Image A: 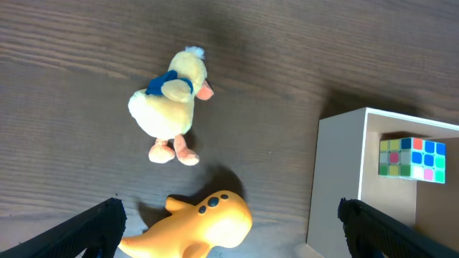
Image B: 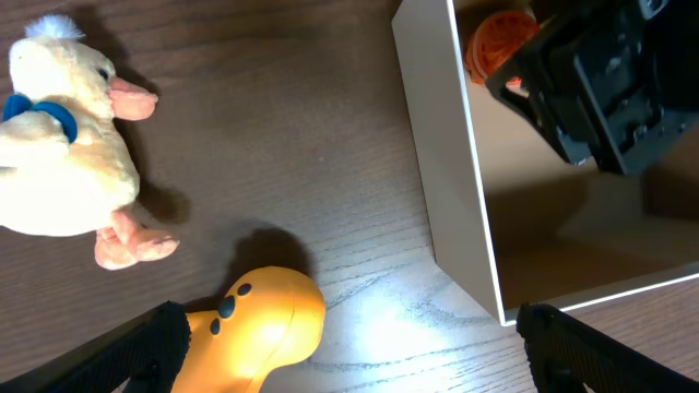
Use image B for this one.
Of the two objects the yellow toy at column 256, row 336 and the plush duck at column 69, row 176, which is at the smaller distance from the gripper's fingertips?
yellow toy
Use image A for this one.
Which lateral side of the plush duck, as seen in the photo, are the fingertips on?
right
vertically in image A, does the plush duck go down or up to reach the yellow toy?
down
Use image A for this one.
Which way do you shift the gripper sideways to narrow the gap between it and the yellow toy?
left
